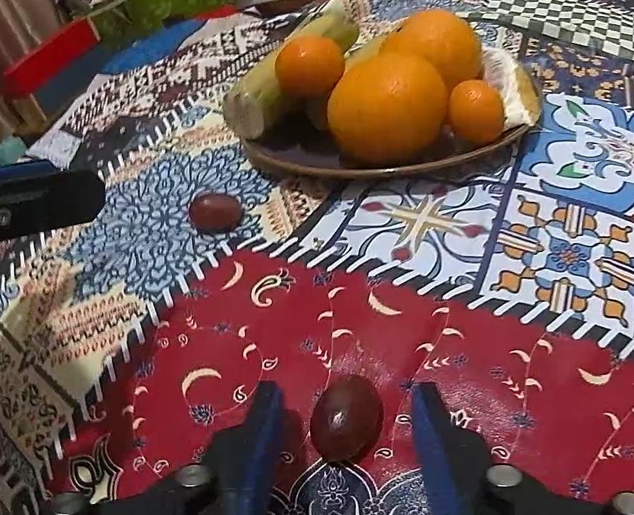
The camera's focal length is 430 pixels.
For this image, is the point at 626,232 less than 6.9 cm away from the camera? no
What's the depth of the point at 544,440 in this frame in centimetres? about 10.7 cm
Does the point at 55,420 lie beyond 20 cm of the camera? no
